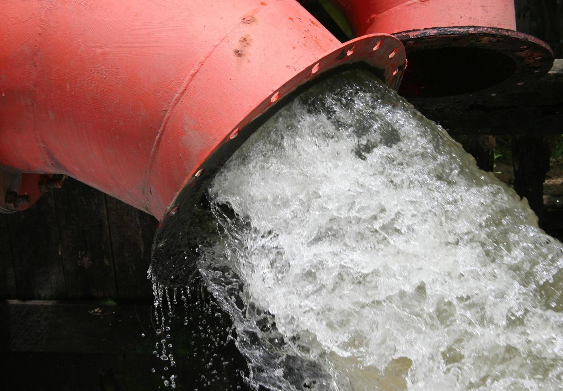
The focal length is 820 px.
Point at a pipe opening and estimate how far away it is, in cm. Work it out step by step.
Location: (454, 72)
Endpoints: (403, 78), (515, 64)
Apparent span = sqrt((515 - 403)^2 + (78 - 64)^2) = 113 px
Physical span ≈ 24.3 cm
Distance = focal length * physical span / apparent span = 820 * 24.3 / 113 = 176.3 cm
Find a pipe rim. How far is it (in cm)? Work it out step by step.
Location: (202, 175)
Endpoints: (151, 265), (385, 34)
Apparent span = sqrt((385 - 151)^2 + (265 - 34)^2) = 329 px
Physical span ≈ 53.3 cm
Distance = focal length * physical span / apparent span = 820 * 53.3 / 329 = 132.8 cm
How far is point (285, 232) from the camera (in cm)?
138.7
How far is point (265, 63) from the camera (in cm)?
125.5
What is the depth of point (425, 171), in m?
1.435
